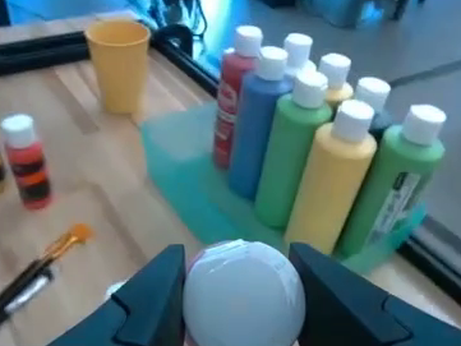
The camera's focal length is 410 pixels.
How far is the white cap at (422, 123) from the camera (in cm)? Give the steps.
True size ≈ 3.1 cm
Edges: (414, 142), (431, 106)
Size in the image = √((431 − 414)² + (142 − 106)²) = 40 px
Distance from the camera = focal length × true size ÷ size in the image = 410 × 3.1 ÷ 40 = 31.8 cm
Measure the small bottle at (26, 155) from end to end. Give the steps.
True size ≈ 9.9 cm
Edges: (17, 115), (38, 209)
Size in the image = √((38 − 17)² + (209 − 115)²) = 96 px
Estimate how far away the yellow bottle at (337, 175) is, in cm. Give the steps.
True size ≈ 4.6 cm
Edges: (305, 166), (360, 183)
Size in the image = √((360 − 305)² + (183 − 166)²) = 58 px
Distance from the camera = focal length × true size ÷ size in the image = 410 × 4.6 ÷ 58 = 32.5 cm
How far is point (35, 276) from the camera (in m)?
0.37
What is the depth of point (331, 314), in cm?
7.8
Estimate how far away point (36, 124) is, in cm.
54.1
